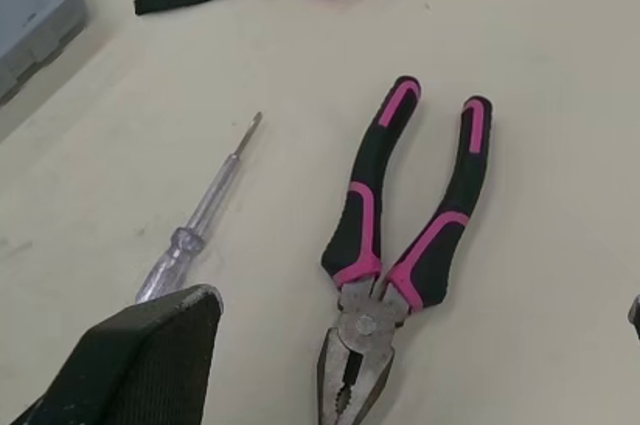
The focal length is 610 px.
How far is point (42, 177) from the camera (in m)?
0.25
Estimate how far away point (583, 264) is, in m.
0.24
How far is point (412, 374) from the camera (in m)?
0.23
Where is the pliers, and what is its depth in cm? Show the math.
Location: (358, 354)
Endpoints: (327, 245), (447, 285)
Size in pixels = √((447 - 327)² + (285 - 245)²) = 126 px
Physical size ≈ 4.8 cm
Depth = focal length × physical size / size in pixels = 610 × 4.8 / 126 = 23.2 cm
